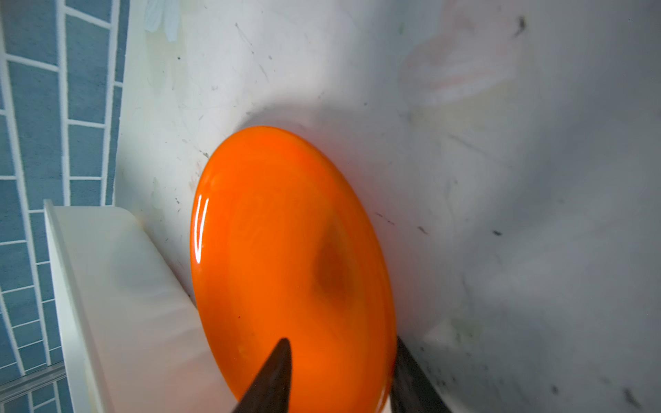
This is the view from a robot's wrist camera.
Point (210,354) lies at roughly 0.167 meters from the camera.
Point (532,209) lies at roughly 0.065 meters from the camera.
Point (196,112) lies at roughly 0.181 meters from the camera.
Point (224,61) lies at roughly 0.151 meters from the camera.
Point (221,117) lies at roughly 0.160 meters from the camera.
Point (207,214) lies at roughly 0.149 meters from the camera.
